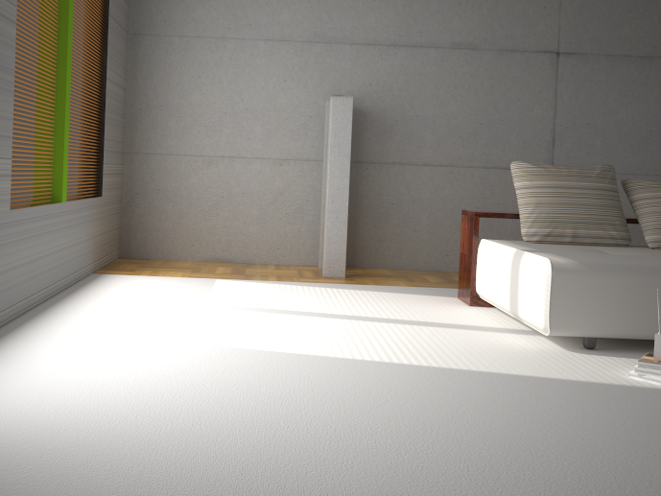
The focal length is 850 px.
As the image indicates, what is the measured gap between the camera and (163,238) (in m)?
8.69

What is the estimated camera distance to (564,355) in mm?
4866

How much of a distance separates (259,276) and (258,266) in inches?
33.9

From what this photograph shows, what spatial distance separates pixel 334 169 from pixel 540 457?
503 centimetres

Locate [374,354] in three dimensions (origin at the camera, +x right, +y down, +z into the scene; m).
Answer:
(0.23, 0.56, 4.60)

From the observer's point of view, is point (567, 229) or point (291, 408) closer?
point (291, 408)

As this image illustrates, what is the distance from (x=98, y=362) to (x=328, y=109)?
15.9 feet

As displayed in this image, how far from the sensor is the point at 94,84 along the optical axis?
8.02 m

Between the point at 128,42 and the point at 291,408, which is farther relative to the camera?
the point at 128,42

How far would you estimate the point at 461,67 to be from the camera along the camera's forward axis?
8.78m

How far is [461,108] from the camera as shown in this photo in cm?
882

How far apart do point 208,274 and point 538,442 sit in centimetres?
482

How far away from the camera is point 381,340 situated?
5010 mm

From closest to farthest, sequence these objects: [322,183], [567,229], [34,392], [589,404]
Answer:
[34,392]
[589,404]
[567,229]
[322,183]

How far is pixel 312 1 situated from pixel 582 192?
3701mm

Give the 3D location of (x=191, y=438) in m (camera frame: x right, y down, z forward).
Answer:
(-0.49, 0.67, 3.00)

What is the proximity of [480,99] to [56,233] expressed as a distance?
15.7 feet

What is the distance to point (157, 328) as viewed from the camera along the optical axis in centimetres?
498

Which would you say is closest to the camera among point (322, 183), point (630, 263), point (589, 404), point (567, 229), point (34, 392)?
point (34, 392)

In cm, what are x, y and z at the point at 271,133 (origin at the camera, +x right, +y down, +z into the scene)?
(-61, -118, 868)

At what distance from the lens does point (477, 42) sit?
28.8ft

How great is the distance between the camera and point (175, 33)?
335 inches

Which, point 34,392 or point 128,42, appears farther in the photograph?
point 128,42
